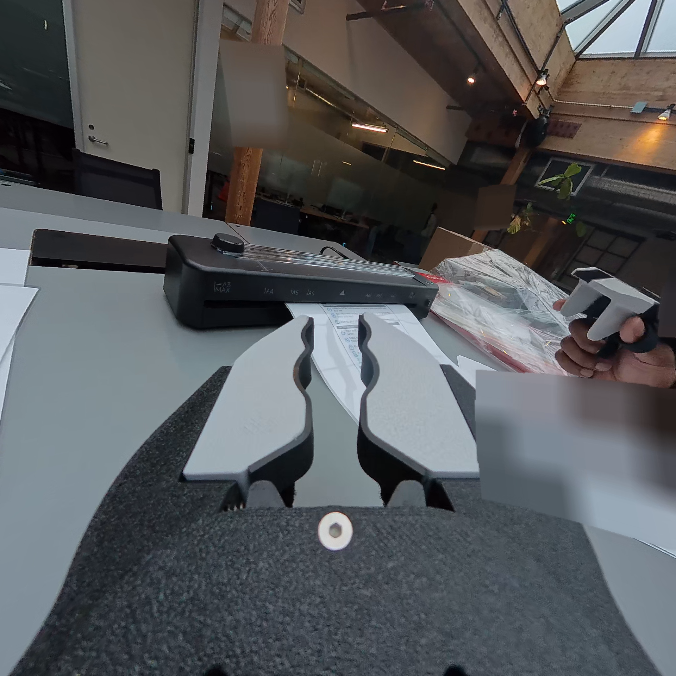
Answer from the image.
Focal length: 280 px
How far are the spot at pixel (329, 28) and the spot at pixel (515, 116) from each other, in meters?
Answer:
about 3.559 meters
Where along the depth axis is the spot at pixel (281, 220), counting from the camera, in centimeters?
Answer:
about 262.9 centimeters
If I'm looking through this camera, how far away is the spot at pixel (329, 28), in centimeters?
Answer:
about 338.0 centimeters
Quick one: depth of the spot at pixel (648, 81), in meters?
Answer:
about 3.876 meters
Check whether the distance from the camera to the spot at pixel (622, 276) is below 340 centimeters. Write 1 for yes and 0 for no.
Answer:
0
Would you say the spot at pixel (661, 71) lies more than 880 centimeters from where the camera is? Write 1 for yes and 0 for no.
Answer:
0
